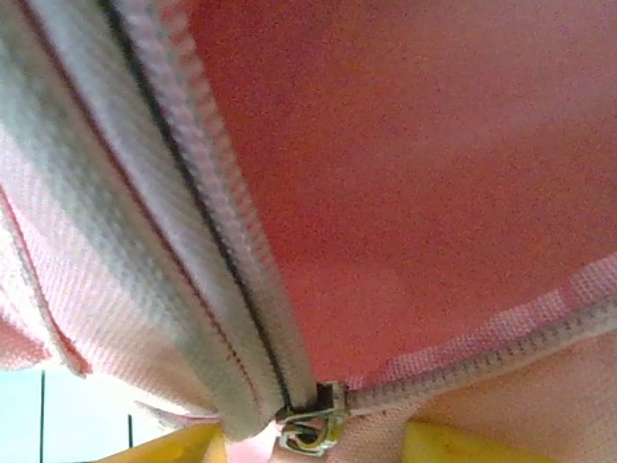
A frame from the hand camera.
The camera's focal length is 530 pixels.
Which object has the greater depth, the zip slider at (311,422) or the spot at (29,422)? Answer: The spot at (29,422)
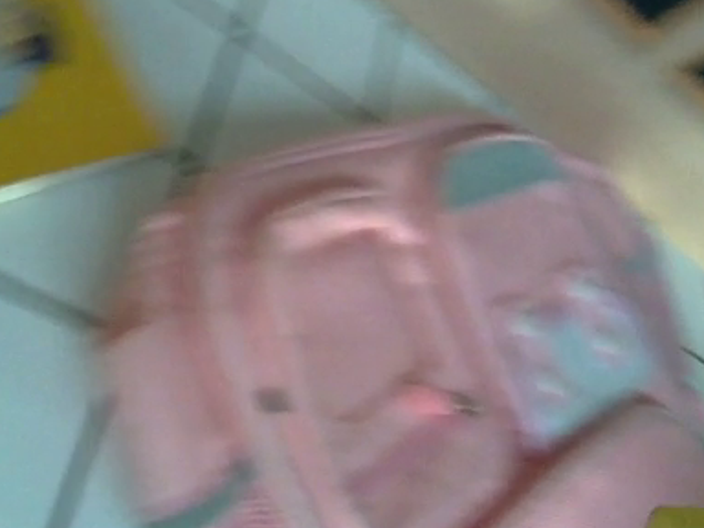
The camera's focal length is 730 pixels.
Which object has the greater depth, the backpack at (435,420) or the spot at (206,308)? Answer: The backpack at (435,420)
